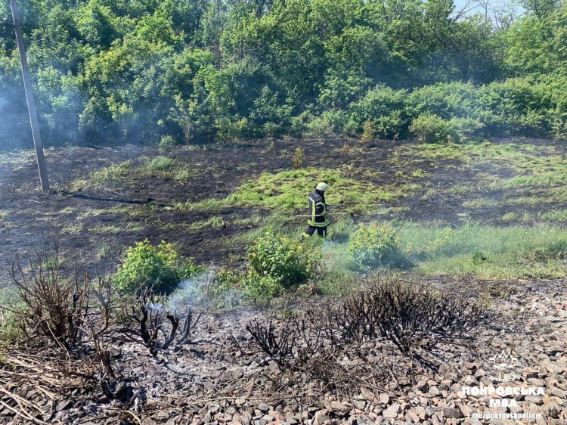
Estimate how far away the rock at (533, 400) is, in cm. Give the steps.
Edge pixels: (524, 396), (543, 401)
Actual span ≈ 16.5 cm
Span in pixels = √((543 - 524)² + (401 - 396)²) = 20 px
Focal length ≈ 450 px
Depth = focal length × actual span / span in pixels = 450 × 16.5 / 20 = 371.2 cm
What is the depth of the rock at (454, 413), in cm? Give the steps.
Edge pixels: (443, 412), (463, 414)
Actual span ≈ 17.1 cm
Span in pixels = √((463 - 443)² + (414 - 412)²) = 20 px
Depth = focal length × actual span / span in pixels = 450 × 17.1 / 20 = 384.8 cm
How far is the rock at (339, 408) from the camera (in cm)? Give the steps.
Edge pixels: (329, 403), (351, 410)
Actual span ≈ 19.8 cm
Span in pixels = √((351 - 329)² + (410 - 403)²) = 23 px
Depth = focal length × actual span / span in pixels = 450 × 19.8 / 23 = 387.4 cm
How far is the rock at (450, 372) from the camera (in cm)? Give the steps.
Edge pixels: (439, 372), (459, 372)
Actual span ≈ 19.4 cm
Span in pixels = 459 - 439 = 20 px
Depth = focal length × actual span / span in pixels = 450 × 19.4 / 20 = 436.5 cm
